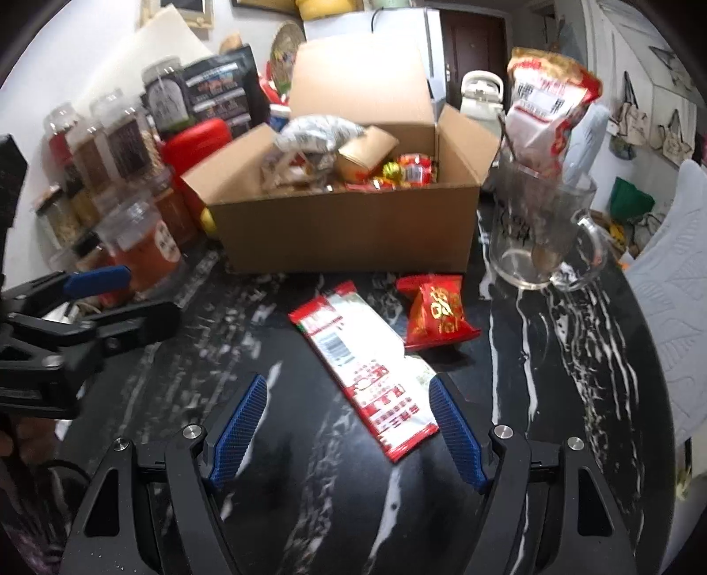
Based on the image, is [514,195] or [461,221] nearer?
[514,195]

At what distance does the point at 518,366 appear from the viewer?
0.543 ft

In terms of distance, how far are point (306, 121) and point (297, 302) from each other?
219mm

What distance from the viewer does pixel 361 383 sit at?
0.550 feet

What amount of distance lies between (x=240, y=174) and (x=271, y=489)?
0.985ft

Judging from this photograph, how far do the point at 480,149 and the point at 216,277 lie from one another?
0.293 meters

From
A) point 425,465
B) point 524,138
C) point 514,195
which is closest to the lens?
point 425,465

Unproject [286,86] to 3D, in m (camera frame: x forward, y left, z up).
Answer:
(0.530, 0.161, 0.560)

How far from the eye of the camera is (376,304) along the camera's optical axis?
8.78 inches

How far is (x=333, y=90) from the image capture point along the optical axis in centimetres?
34.5

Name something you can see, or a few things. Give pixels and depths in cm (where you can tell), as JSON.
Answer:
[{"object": "small red snack pouch", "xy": [438, 310], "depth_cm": 17.4}, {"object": "glass mug", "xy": [544, 239]}, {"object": "long red-and-white snack packet", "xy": [371, 372], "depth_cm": 17.2}, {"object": "open cardboard box", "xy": [349, 235], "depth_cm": 21.7}, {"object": "large snack bag", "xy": [548, 111]}]

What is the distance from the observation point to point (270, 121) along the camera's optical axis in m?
0.345

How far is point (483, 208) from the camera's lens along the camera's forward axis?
1.018ft

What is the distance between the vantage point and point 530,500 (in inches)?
4.03

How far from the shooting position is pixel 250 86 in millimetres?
320

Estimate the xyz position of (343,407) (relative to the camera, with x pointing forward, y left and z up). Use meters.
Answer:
(0.167, 0.003, -0.068)

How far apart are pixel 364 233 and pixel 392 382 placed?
11.7cm

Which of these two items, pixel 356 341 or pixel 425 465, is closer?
pixel 425 465
